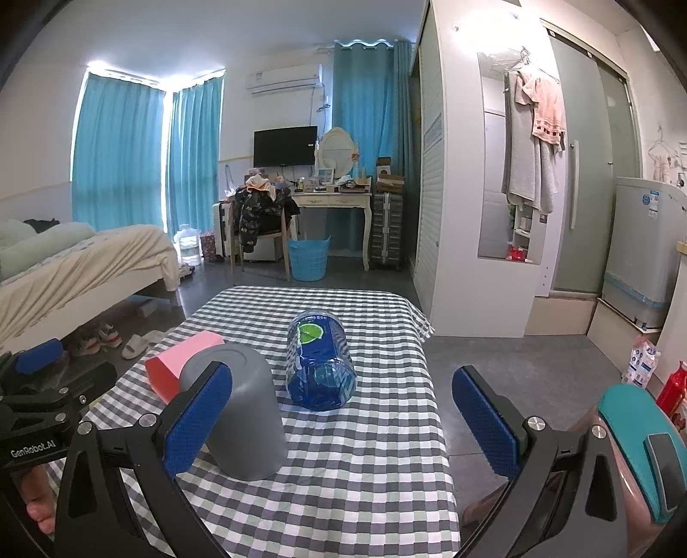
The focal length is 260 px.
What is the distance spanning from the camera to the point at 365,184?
7.817 feet

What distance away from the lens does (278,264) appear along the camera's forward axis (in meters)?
2.584

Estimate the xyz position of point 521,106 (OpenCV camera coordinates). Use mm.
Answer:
(849, -868, 829)

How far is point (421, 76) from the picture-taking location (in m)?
1.588

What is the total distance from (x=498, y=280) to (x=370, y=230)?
55.15 inches

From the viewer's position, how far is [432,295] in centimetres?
131.3

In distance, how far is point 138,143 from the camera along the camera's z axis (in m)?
2.262

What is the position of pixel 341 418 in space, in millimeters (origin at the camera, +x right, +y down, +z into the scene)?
(-2, 130, 241)

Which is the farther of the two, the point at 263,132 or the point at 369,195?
the point at 263,132

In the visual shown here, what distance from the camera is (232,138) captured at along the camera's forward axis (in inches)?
105.26

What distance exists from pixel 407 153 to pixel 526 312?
6.305 ft

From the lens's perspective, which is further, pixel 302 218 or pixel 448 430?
pixel 302 218

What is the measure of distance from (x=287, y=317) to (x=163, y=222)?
381.1 centimetres

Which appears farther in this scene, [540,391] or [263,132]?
[263,132]

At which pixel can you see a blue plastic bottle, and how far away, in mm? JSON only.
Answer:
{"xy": [320, 365], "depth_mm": 233}

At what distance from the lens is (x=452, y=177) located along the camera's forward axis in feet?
3.529

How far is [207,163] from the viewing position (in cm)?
289.6

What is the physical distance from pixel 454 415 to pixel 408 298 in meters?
1.106
